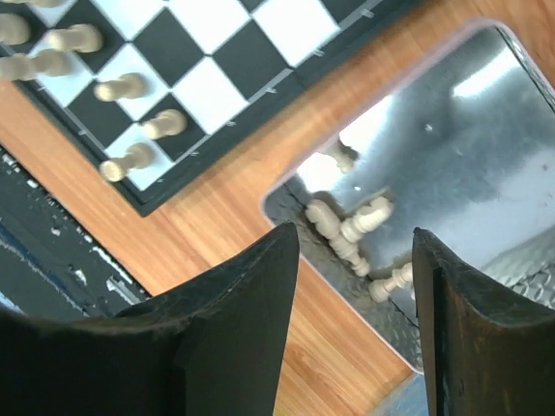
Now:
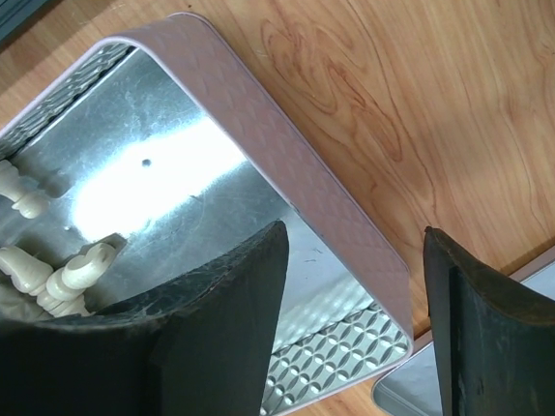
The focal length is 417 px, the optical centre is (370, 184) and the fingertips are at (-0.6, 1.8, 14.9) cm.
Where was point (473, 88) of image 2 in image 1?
out of view
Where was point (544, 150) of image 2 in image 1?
out of view
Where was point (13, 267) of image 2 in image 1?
[322, 215]
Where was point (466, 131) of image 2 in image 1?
out of view
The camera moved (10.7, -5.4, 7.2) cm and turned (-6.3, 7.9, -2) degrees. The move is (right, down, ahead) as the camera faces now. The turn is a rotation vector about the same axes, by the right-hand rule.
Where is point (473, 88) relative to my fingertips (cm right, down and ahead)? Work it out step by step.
Match in image 1: out of view, so can't triangulate
Depth by eye ≈ 17.6 cm
Right of the camera = (x - centre x) × depth / focal length = (473 - 370) × 17.6 / 417 = 4.3 cm
Down from the camera = (y - centre y) × depth / focal length = (88 - 184) × 17.6 / 417 = -4.1 cm
Offset = (right, down, depth) - fingertips = (4.3, -4.1, 17.6) - (-0.6, 1.8, 14.9) = (4.9, -5.9, 2.7) cm
Would the fingertips close on that exact spot? no
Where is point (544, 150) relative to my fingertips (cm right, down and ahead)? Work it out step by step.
Match in image 1: out of view, so can't triangulate
Depth by eye ≈ 19.0 cm
Right of the camera = (x - centre x) × depth / focal length = (544 - 370) × 19.0 / 417 = 7.9 cm
Down from the camera = (y - centre y) × depth / focal length = (150 - 184) × 19.0 / 417 = -1.5 cm
Offset = (right, down, depth) - fingertips = (7.9, -1.5, 19.0) - (-0.6, 1.8, 14.9) = (8.5, -3.3, 4.1) cm
Would the fingertips close on that exact spot? no
